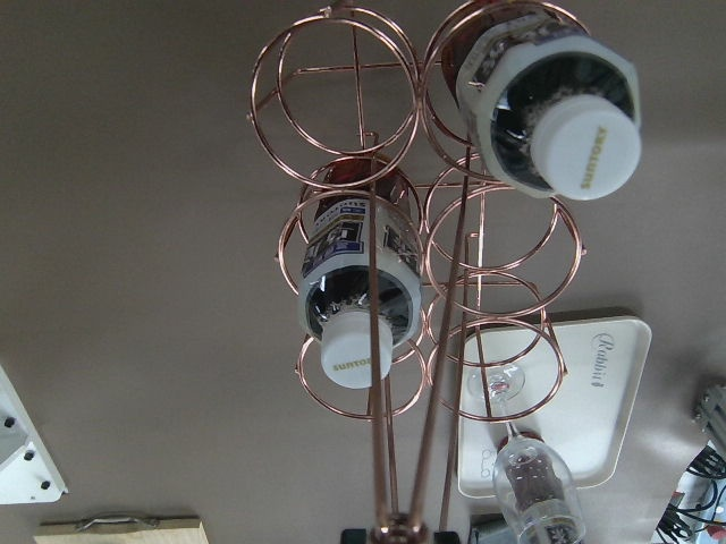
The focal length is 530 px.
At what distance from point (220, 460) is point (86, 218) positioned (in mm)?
341

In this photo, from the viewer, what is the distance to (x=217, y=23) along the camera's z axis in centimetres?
41.3

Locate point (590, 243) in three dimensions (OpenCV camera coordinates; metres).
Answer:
(0.229, -0.032, 0.534)

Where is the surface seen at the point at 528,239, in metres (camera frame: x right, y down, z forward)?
(0.163, -0.035, 0.524)

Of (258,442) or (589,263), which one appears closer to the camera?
(589,263)

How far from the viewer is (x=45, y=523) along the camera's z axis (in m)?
0.718

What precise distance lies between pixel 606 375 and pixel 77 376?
607 millimetres

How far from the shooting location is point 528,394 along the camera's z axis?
2.044 feet

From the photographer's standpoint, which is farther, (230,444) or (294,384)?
(230,444)

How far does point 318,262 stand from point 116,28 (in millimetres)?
287

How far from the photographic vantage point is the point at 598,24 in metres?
0.417

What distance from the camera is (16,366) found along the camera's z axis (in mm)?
586

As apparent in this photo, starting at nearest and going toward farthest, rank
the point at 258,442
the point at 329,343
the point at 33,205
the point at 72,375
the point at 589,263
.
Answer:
the point at 329,343, the point at 33,205, the point at 589,263, the point at 72,375, the point at 258,442

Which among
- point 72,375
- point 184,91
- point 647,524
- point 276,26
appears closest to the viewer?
point 276,26

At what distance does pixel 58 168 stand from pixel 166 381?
25.8cm

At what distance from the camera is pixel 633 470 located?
2.442ft

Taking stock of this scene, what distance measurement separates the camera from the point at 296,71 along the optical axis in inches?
17.04

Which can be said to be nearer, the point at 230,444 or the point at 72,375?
the point at 72,375

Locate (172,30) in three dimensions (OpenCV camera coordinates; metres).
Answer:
(-0.150, -0.194, 0.415)

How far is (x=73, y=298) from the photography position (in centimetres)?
54.5

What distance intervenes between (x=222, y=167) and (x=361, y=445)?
37.4 centimetres

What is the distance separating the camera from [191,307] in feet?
1.820

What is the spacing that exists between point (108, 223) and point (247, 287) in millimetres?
144
